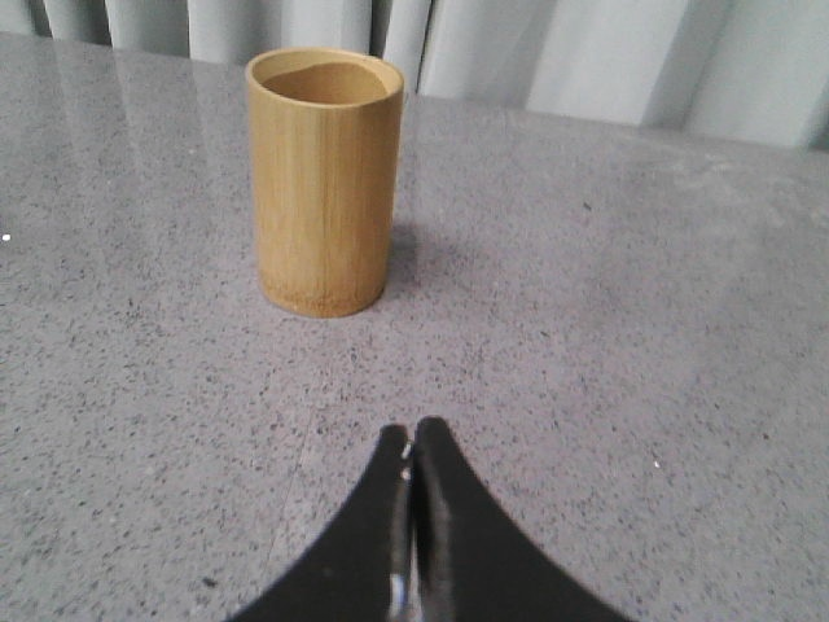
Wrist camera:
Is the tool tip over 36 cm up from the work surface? no
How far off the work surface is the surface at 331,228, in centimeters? 6.1
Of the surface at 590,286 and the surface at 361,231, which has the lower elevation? surface at 590,286
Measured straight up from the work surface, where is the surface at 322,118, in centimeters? 12.2
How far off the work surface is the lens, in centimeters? 24.3
